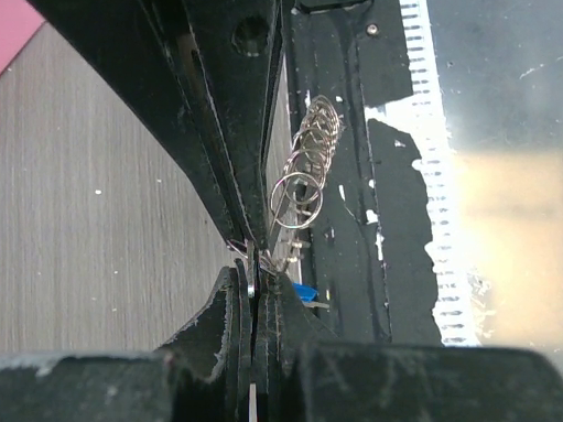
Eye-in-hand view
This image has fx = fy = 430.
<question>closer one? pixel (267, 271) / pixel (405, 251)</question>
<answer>Pixel (267, 271)</answer>
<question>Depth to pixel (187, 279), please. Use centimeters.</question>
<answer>38.8 cm</answer>
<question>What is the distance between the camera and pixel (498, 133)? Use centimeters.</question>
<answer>38.6 cm</answer>
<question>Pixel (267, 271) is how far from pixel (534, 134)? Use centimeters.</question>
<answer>34.5 cm</answer>
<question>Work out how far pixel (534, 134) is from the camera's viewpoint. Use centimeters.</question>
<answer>38.3 cm</answer>
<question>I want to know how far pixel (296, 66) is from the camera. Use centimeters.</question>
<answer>41.6 cm</answer>
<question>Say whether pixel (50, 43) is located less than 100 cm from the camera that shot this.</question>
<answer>Yes</answer>
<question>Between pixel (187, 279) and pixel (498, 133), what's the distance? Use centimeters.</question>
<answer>30.4 cm</answer>
